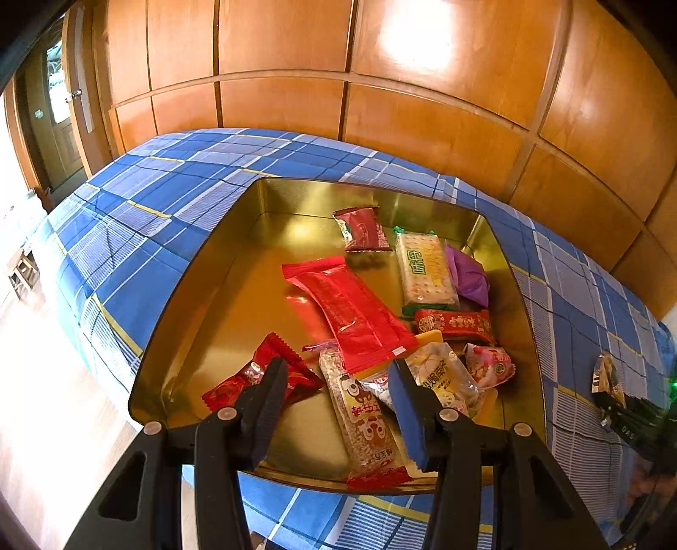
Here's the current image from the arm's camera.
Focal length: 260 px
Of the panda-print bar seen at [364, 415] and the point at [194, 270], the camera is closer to the panda-print bar seen at [364, 415].
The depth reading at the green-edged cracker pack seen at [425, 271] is 24 centimetres.
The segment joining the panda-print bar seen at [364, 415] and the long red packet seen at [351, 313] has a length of 7 centimetres.
